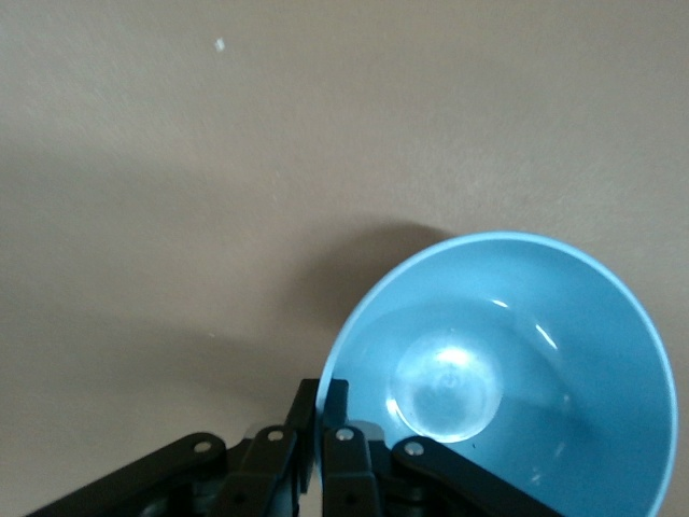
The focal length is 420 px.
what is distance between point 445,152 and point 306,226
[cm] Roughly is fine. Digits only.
7

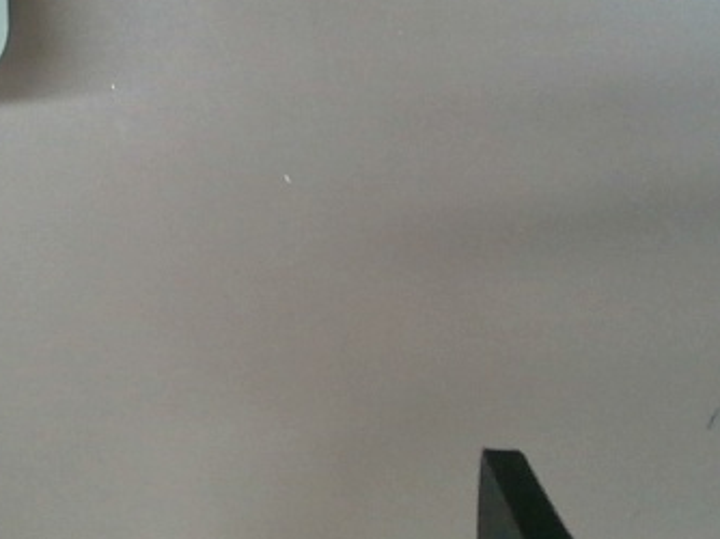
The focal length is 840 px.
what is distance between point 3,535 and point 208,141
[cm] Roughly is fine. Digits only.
36

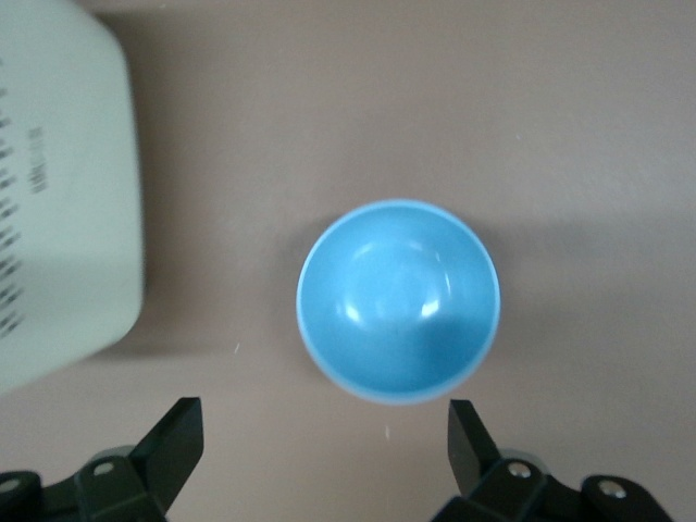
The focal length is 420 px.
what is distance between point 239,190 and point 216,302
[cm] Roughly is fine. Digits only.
9

